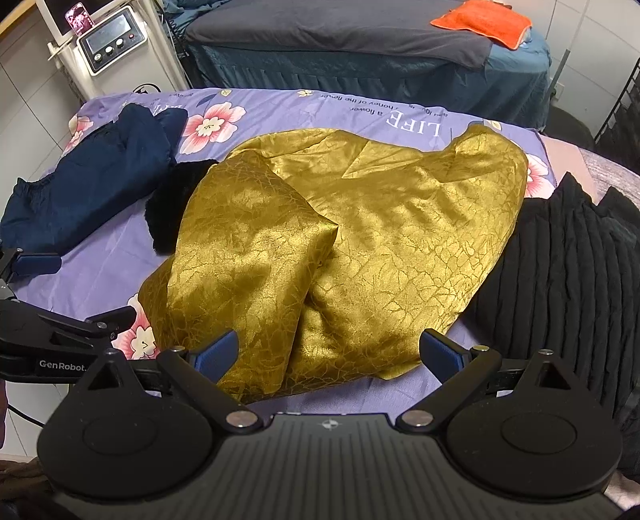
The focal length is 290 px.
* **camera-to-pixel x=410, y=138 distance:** 0.45 metres
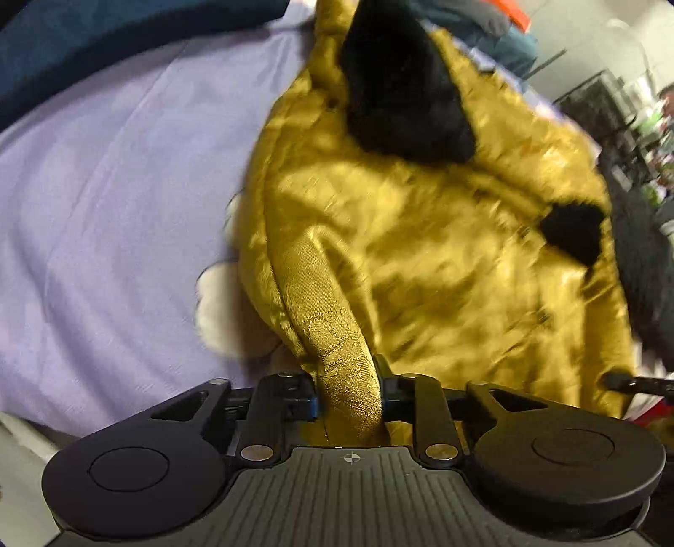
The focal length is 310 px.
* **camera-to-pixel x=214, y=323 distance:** 0.16 metres
